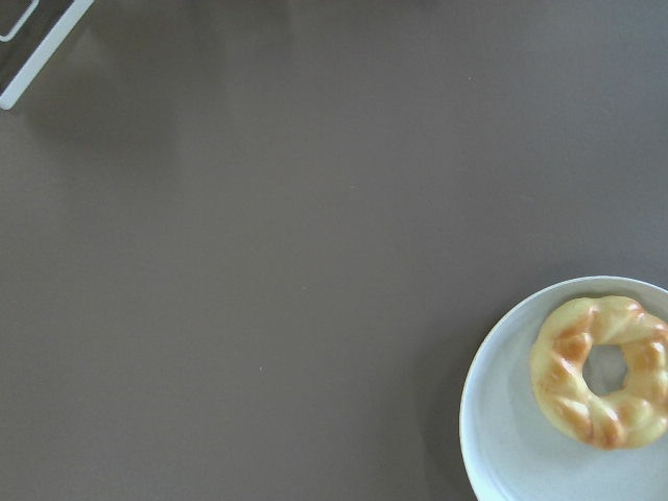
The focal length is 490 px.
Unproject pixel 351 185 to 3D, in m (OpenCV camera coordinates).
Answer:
(0.012, -0.051, 0.361)

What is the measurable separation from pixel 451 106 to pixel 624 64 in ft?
0.456

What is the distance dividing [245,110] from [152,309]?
0.534 feet

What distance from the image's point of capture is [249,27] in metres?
0.373

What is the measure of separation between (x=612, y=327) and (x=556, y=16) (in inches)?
9.42

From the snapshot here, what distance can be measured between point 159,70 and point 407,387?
300 millimetres

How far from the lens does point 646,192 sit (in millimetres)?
361

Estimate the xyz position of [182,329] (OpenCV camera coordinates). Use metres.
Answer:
(-0.110, 0.055, 0.350)

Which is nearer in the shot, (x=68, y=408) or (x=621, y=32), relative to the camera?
(x=68, y=408)

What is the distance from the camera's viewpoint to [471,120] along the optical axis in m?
0.366

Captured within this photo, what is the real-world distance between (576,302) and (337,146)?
20.1 centimetres

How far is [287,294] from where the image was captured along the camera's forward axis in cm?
35.3

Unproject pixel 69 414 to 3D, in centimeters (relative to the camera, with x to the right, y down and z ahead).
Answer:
(-18.8, 11.5, 34.4)

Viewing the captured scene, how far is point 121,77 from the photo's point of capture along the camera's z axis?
1.209ft

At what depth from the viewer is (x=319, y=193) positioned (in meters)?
0.360

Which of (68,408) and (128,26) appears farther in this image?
(128,26)

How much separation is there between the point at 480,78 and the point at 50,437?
0.409 m

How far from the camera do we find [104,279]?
353 mm

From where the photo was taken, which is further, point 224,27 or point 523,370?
point 224,27

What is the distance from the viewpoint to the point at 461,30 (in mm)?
373

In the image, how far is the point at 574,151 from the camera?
0.364m
